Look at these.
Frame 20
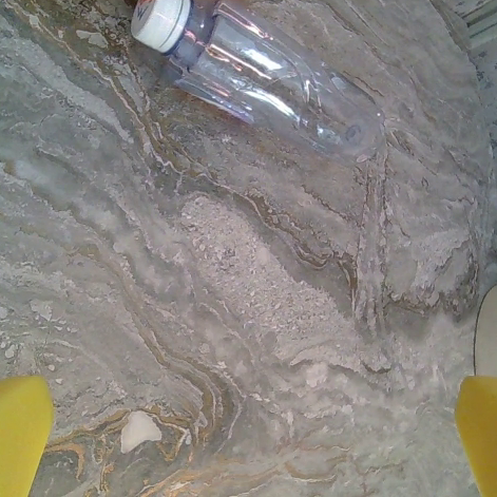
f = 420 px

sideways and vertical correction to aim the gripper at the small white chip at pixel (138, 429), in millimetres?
Left: 55 millimeters; down: 97 millimeters
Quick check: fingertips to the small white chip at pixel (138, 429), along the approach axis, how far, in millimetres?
Roughly 73 millimeters
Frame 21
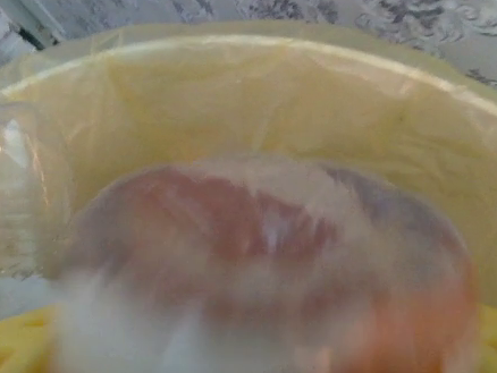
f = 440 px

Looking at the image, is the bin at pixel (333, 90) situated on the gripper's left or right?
Right
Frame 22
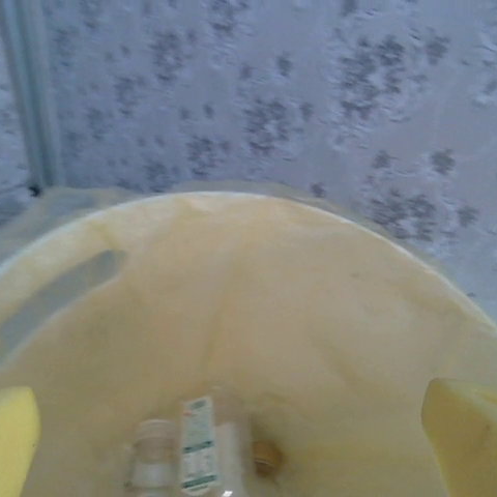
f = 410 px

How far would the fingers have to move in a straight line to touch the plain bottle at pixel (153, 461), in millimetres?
Roughly 322 millimeters
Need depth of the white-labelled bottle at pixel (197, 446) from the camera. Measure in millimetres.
Roughly 331 millimeters
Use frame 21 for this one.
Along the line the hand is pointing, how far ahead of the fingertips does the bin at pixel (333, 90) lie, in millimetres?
Roughly 55 millimeters
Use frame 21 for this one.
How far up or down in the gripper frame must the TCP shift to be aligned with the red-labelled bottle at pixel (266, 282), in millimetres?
Up: 18 millimeters
